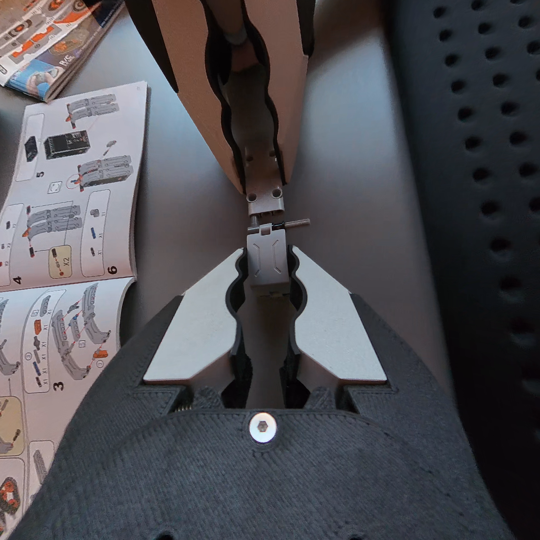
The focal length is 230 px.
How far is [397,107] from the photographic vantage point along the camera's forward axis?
0.561ft

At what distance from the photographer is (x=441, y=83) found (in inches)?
5.83

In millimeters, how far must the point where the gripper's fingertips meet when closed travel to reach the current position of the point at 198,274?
55

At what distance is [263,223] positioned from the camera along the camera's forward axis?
150 mm

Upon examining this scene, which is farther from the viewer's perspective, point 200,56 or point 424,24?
point 424,24

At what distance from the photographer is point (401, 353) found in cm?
7.0

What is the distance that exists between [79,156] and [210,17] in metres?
0.163

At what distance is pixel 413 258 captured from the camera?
0.147 m

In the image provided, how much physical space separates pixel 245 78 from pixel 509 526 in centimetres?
32.4

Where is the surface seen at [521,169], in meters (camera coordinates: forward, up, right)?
(0.132, 0.058, 0.146)

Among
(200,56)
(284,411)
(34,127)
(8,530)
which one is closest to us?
(284,411)

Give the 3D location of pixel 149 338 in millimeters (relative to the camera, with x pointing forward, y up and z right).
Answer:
(76, -23, -40)

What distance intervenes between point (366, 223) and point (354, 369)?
0.117 m

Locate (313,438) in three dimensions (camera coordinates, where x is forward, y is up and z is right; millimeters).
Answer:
(48, -36, 9)

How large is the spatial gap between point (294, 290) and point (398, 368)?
2.02 inches

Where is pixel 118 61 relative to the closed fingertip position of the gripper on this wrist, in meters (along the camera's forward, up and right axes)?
(0.066, 0.187, -0.145)

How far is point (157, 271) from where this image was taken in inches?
6.64

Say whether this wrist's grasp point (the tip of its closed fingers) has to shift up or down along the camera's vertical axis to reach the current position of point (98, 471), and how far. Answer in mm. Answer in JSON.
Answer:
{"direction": "down", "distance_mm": 54}

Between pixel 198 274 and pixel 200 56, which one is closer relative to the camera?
pixel 200 56

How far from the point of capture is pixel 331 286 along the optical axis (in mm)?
99

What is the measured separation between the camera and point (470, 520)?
0.040 meters

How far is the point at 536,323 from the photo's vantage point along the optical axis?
0.113 m

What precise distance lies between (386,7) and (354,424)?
11.54 inches

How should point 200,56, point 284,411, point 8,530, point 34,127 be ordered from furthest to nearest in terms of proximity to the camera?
1. point 34,127
2. point 8,530
3. point 200,56
4. point 284,411

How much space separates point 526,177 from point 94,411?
0.729ft

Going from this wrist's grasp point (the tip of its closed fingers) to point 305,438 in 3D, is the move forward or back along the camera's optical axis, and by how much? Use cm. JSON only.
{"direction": "back", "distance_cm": 10.4}

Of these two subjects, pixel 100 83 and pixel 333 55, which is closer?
pixel 333 55
